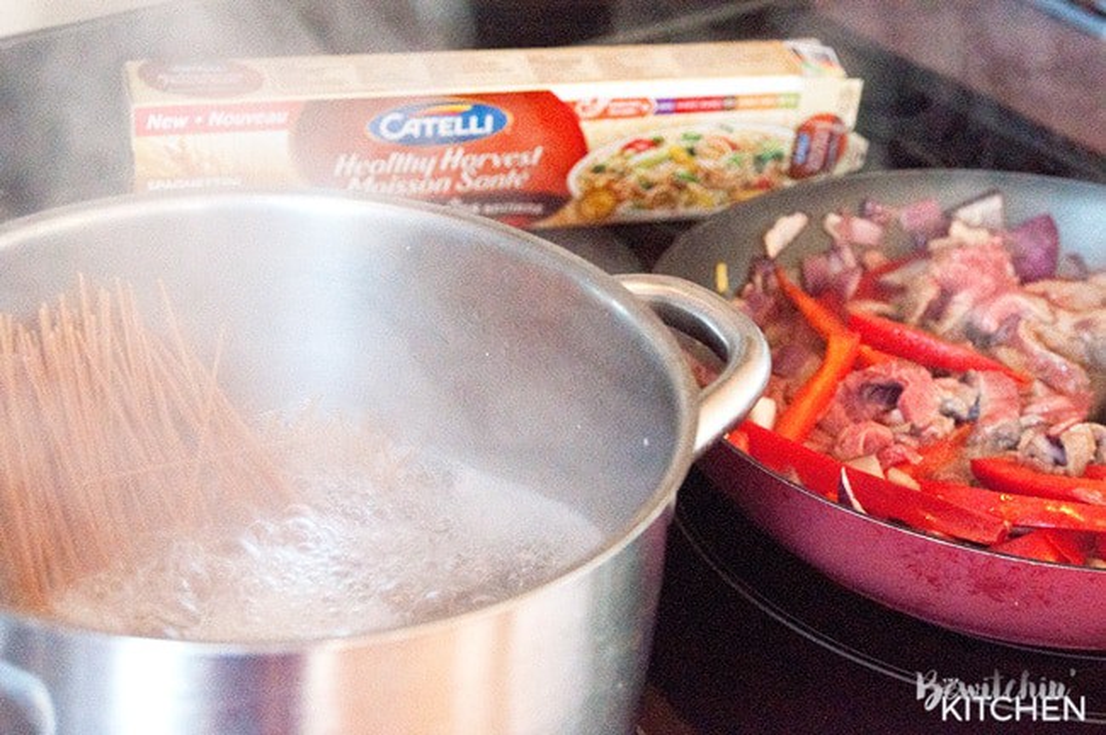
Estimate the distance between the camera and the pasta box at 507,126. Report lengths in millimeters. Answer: 775 millimetres
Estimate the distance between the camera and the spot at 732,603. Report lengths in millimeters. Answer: 652 millimetres
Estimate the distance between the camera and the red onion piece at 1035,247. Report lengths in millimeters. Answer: 784 millimetres
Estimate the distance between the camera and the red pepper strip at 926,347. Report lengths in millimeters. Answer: 732 millimetres
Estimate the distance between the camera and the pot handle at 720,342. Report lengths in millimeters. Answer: 586 millimetres
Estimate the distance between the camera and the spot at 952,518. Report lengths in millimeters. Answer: 635 millimetres
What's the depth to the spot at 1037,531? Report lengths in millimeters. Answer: 643 millimetres
